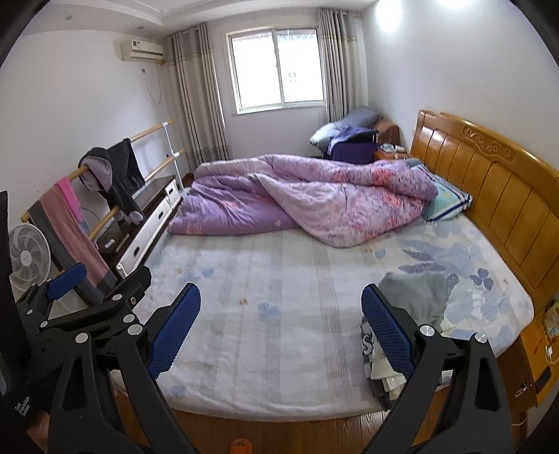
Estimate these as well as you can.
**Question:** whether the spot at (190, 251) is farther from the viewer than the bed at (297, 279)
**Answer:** Yep.

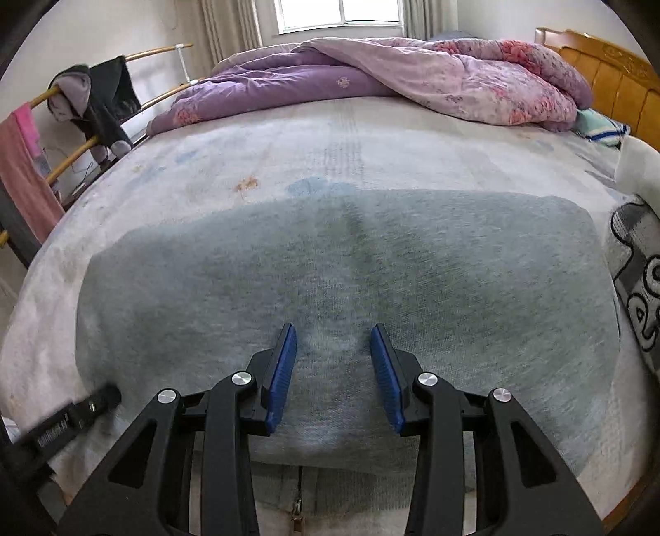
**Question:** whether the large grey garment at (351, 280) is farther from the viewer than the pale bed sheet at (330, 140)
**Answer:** Nope.

